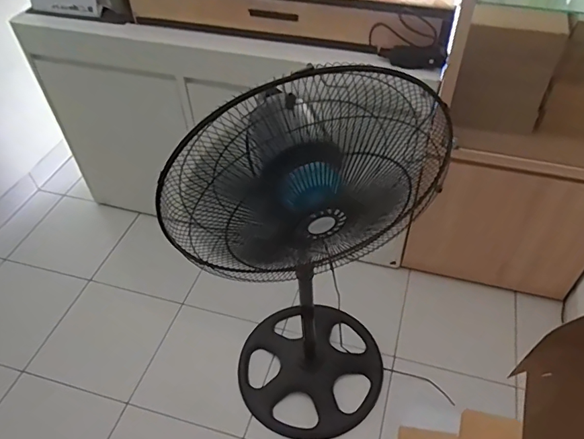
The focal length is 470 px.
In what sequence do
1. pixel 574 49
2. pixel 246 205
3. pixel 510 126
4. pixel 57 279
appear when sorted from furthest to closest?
1. pixel 57 279
2. pixel 510 126
3. pixel 574 49
4. pixel 246 205

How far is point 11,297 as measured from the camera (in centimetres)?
182.5

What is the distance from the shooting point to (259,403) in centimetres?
147.3

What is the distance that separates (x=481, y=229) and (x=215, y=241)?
1.09 metres

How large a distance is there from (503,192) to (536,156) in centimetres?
14.8

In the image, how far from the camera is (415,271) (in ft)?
5.94

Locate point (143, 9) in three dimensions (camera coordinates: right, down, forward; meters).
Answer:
(-0.476, -0.672, 1.559)

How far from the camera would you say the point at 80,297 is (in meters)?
1.78

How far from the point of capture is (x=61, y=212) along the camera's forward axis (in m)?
2.14

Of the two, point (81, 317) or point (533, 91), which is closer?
point (533, 91)

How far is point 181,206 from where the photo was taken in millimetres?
742

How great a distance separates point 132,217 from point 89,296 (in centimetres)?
39.7

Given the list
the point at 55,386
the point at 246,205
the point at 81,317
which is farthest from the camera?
the point at 81,317

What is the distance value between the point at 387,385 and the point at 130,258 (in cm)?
111.0

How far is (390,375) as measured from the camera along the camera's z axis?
1516mm

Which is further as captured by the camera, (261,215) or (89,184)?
(89,184)

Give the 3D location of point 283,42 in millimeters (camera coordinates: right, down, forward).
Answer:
(-26, -556, 1515)

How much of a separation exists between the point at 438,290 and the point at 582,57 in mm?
893

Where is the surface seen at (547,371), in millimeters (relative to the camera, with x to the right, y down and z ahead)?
(138, 82, 243)

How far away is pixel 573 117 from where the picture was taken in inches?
52.77

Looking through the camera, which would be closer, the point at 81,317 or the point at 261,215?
the point at 261,215

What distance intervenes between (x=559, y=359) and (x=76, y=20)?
6.032 feet

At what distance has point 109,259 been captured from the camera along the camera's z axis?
1.90 meters
